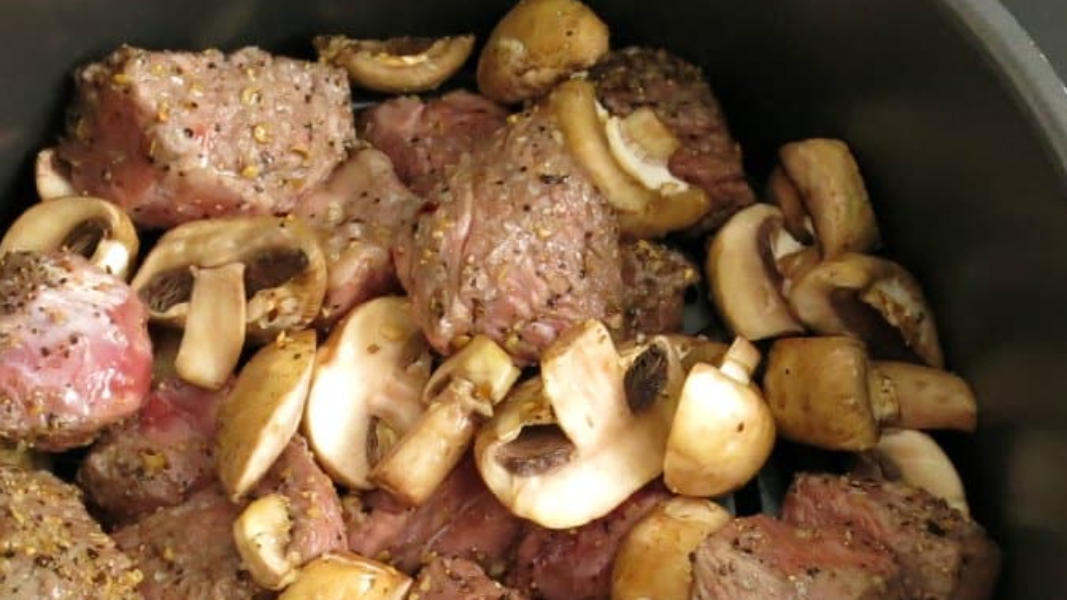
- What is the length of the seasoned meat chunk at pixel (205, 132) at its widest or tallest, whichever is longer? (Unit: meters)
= 0.048
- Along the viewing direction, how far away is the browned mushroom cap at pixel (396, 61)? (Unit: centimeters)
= 40.9
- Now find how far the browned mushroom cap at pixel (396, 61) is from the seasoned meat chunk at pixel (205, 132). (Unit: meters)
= 0.040
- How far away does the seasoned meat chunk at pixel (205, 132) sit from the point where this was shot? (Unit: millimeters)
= 389
